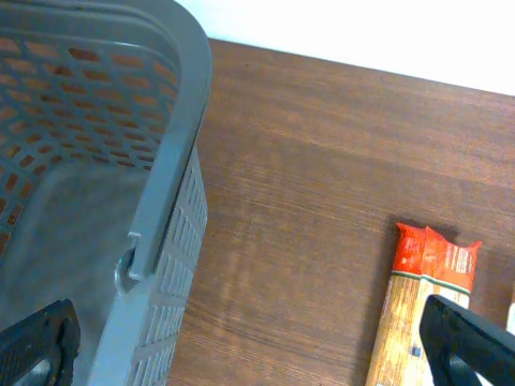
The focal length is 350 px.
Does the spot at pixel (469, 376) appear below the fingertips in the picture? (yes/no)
yes
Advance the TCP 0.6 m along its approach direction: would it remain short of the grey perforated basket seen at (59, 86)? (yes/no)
no
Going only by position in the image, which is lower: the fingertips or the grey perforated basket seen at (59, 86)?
the fingertips
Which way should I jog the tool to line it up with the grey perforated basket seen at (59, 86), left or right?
left
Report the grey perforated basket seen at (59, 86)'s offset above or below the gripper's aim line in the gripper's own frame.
0.022 m up
